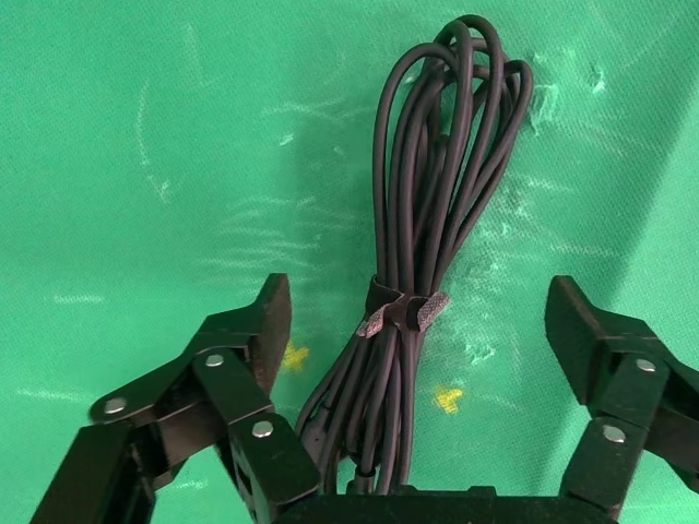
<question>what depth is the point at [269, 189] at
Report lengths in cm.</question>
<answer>Roughly 17.1 centimeters.</answer>
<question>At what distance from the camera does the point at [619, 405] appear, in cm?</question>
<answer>Roughly 9.2 centimeters.</answer>
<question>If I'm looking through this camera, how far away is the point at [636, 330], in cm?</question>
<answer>Roughly 11.9 centimeters.</answer>
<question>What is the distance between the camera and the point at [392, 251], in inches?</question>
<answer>Roughly 6.2 inches.</answer>
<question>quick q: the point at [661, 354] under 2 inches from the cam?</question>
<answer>No.</answer>
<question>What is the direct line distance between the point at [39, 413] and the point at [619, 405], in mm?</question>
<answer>Roughly 208 millimeters.</answer>
